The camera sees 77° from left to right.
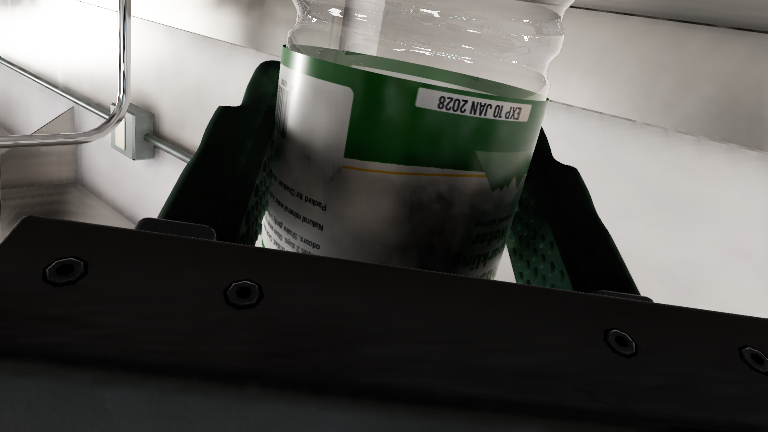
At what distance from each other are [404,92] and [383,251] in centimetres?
3.3

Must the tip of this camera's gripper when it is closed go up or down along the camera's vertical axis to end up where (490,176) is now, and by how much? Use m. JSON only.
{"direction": "down", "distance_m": 0.023}

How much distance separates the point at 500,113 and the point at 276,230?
5.7 centimetres

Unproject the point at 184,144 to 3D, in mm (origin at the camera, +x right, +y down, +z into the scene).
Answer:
(-395, -142, 964)

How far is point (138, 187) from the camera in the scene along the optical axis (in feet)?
3.673

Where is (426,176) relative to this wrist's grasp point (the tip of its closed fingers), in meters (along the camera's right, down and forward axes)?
(0.005, 0.024, -0.053)

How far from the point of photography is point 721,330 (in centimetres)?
7.2

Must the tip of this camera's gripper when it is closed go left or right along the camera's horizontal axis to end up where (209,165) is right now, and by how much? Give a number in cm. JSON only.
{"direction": "left", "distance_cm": 3.8}

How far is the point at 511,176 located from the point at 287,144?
0.163 ft

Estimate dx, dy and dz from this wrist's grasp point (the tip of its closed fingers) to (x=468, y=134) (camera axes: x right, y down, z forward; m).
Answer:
(0.013, 0.016, -0.055)

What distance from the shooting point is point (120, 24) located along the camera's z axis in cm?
81.1

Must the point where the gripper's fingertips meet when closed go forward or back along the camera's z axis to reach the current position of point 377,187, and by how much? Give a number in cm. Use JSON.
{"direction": "back", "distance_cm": 5.2}

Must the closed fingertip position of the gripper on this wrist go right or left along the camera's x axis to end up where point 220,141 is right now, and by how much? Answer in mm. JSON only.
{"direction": "left", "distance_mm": 39}

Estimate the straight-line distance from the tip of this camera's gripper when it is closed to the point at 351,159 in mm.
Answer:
57

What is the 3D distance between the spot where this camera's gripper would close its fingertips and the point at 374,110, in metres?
0.058

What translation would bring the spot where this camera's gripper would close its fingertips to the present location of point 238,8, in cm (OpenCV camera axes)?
(-23.0, -29.1, 60.7)

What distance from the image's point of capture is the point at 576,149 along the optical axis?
509 millimetres

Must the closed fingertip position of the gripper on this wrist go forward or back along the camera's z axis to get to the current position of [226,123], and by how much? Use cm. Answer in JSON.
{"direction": "back", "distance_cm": 4.0}

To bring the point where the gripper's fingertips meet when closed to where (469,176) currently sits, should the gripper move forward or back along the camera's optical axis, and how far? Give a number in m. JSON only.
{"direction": "back", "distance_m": 0.051}

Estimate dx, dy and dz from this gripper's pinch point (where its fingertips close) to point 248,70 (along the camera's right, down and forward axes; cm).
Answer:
(-22.8, -21.0, 65.8)
